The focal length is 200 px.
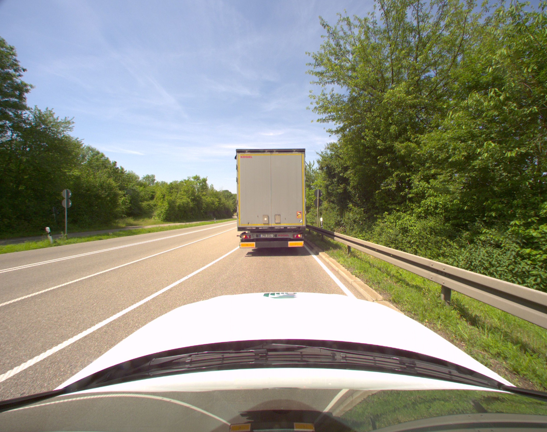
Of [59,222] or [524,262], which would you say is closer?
[524,262]

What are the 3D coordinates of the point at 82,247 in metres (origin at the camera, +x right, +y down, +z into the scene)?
(-10.24, 1.68, 10.77)

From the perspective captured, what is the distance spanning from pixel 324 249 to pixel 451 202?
14.1ft

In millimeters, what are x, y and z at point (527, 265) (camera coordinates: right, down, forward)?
(4837, 965, 3951)

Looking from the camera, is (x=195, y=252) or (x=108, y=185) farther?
(x=108, y=185)

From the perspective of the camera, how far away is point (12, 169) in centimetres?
1598

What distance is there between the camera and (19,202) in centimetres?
1702

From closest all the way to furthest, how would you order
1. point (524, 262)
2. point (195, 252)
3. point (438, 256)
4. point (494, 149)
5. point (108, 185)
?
point (524, 262), point (494, 149), point (438, 256), point (195, 252), point (108, 185)

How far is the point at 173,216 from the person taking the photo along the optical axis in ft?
140

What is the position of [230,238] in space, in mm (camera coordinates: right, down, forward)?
(-3125, 1581, 13761)

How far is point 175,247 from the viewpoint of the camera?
10.2 metres

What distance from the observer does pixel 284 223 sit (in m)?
7.75

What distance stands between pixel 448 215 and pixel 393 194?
4.76 m

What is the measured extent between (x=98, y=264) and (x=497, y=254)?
424 inches

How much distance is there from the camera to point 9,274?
223 inches

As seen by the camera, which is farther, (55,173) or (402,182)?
(55,173)

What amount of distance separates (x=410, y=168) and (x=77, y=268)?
12.2 m

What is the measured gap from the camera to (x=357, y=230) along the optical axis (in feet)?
39.3

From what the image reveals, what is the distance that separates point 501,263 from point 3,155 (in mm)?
30306

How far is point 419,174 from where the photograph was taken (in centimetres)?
737

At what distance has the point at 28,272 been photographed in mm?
5754

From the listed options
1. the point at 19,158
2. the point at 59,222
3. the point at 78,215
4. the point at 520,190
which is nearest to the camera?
the point at 520,190

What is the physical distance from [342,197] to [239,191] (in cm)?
982
